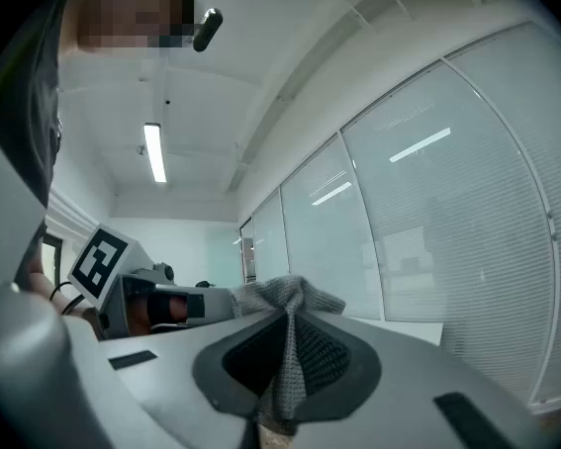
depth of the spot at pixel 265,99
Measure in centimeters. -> That's 175.1 centimeters.
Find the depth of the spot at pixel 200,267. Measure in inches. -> Depth: 113.3 inches.
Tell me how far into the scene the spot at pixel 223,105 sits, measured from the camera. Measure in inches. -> Approximately 73.5 inches.
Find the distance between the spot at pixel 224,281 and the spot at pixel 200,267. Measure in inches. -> Approximately 22.7 inches.
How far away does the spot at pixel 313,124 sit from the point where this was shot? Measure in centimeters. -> It's roughly 156.0 centimeters from the lens.
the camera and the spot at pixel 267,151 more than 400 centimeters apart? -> No.
